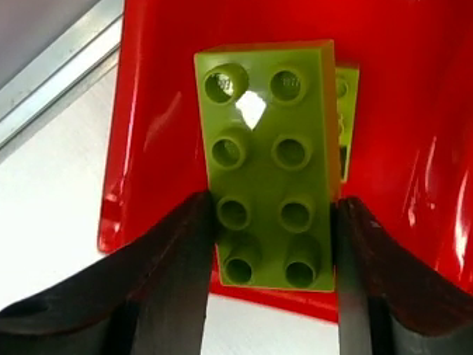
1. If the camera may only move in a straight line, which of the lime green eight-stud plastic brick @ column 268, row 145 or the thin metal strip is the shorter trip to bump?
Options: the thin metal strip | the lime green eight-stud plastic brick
the lime green eight-stud plastic brick
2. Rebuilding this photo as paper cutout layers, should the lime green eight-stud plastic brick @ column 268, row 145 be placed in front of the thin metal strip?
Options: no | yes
yes
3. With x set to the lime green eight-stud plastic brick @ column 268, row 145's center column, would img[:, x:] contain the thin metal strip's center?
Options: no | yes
no
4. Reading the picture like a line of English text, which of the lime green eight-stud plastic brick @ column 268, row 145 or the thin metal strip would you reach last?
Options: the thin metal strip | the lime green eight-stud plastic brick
the lime green eight-stud plastic brick
